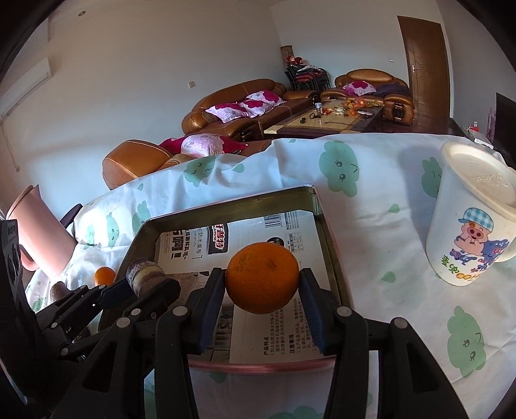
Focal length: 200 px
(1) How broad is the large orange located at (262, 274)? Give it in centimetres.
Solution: 4.2 cm
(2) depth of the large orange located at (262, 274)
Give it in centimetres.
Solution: Approximately 10.5 cm.
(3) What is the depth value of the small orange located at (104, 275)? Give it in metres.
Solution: I'd say 0.192 m.
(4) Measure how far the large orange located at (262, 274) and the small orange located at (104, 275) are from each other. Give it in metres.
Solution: 0.225 m or so.
